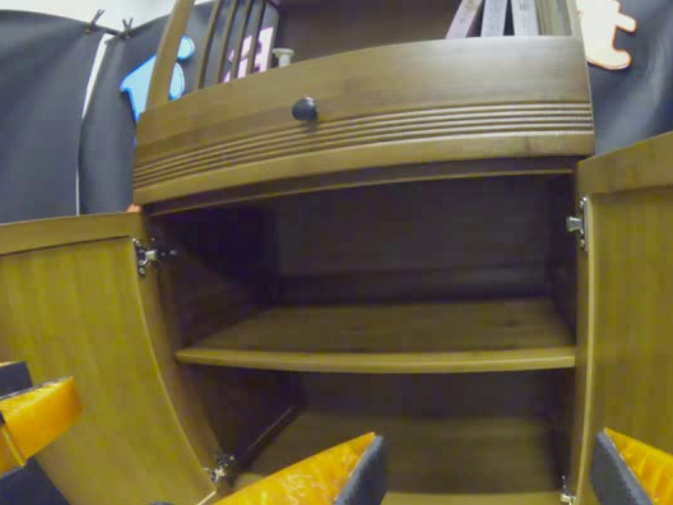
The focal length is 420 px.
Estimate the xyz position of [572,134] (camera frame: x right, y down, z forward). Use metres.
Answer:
(0.205, -0.129, 0.311)

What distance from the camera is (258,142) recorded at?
42.9 cm

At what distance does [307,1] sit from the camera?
778mm

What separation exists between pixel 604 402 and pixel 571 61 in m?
0.37

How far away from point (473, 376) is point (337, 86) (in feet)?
2.12

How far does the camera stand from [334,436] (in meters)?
0.73

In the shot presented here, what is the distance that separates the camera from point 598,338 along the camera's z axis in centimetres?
29.2

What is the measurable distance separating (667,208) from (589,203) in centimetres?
12.4

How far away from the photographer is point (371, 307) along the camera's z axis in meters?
0.65

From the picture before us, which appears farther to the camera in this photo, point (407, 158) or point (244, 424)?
point (244, 424)

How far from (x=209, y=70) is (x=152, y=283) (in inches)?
16.78

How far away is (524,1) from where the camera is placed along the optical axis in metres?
0.50

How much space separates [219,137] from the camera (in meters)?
0.45

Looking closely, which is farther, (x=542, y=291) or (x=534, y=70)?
(x=542, y=291)

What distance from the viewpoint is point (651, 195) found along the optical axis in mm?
189

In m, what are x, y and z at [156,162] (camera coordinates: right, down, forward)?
(-0.242, -0.128, 0.477)

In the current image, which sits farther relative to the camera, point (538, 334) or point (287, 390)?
point (287, 390)

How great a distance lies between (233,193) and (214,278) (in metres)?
0.26

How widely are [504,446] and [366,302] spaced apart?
0.38 metres

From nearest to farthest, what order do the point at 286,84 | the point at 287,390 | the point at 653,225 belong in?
the point at 653,225
the point at 286,84
the point at 287,390

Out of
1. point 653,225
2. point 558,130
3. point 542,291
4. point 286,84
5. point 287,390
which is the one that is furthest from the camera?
point 287,390

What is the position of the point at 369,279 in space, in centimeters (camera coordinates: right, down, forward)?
(6.2, 5.9, 77.6)

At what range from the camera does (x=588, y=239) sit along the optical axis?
298 millimetres
